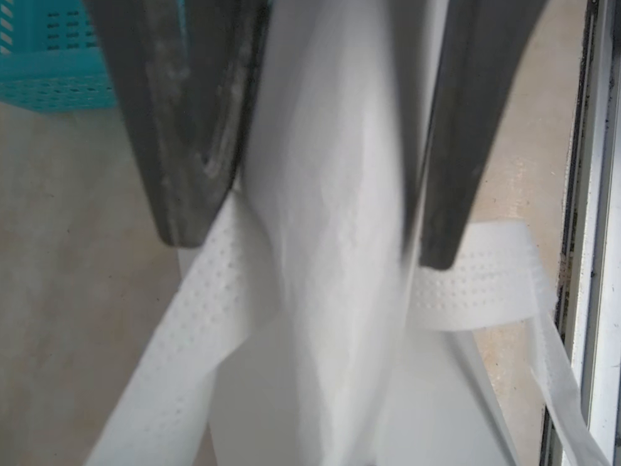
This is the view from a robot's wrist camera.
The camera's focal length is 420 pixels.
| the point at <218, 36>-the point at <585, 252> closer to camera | The point at <218, 36> |
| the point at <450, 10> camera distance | 2 in |
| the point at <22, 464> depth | 12 in |
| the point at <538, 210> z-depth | 13 in |
